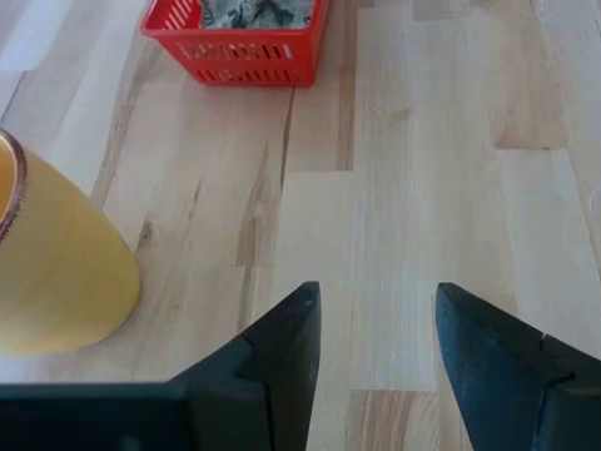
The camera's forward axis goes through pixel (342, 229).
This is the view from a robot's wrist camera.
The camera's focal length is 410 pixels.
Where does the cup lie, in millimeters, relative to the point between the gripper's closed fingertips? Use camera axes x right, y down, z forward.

(-125, -3, 44)

